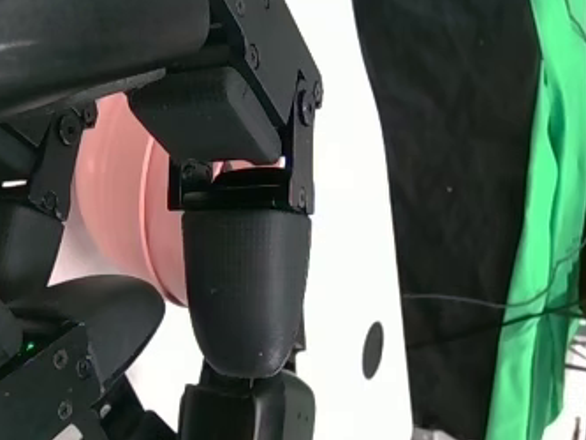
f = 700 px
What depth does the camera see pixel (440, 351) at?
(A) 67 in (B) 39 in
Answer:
(B)
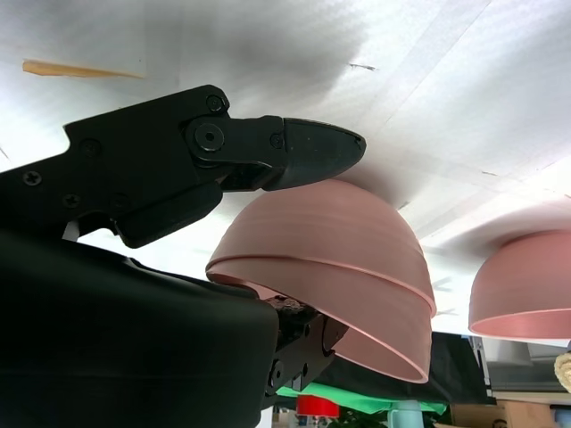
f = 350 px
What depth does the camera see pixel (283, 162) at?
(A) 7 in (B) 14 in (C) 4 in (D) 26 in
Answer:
(C)
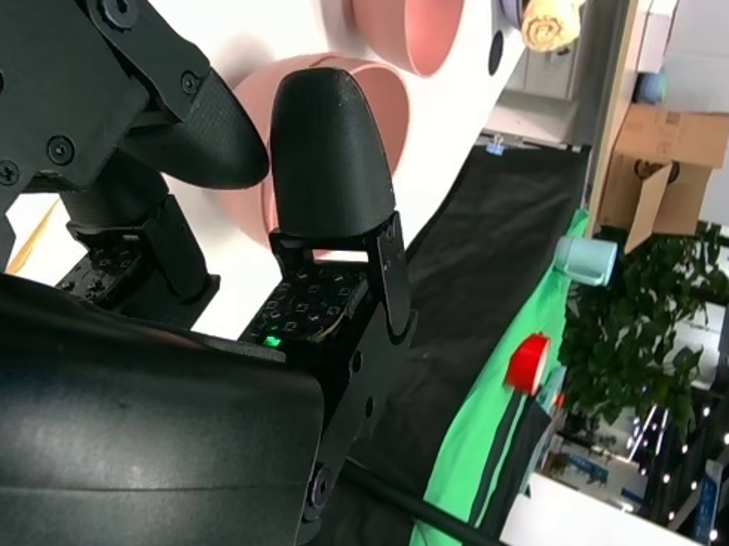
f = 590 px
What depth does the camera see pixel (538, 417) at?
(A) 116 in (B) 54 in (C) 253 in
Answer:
(B)
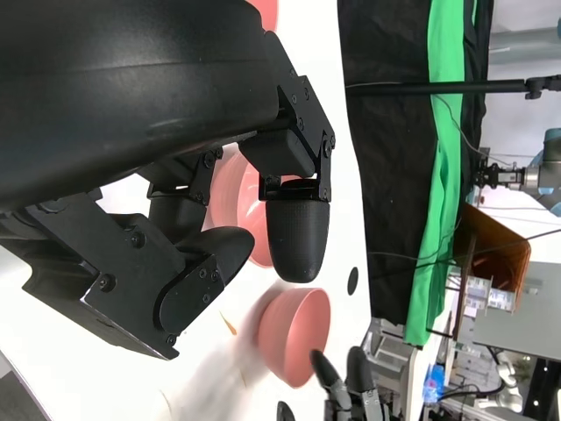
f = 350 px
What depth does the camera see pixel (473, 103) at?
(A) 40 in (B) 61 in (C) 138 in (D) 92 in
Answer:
(A)
